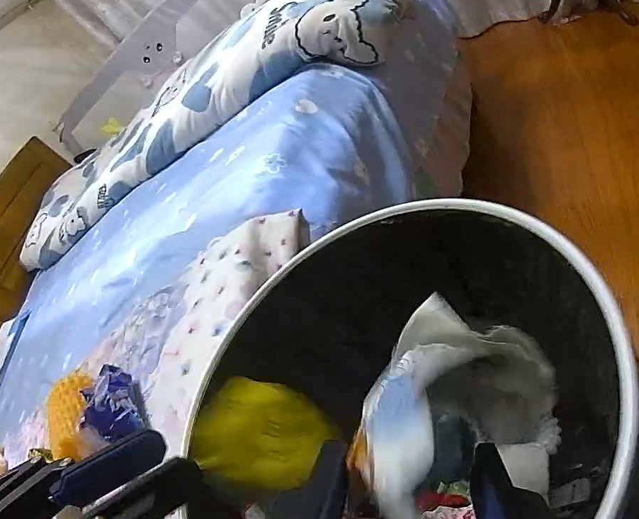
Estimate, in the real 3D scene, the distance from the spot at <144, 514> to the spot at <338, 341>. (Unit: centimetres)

The distance is about 14.2 cm.

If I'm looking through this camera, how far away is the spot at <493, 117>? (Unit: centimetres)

Around 127.6 cm.

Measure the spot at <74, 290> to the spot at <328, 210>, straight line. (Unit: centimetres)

Roughly 86.0 cm.

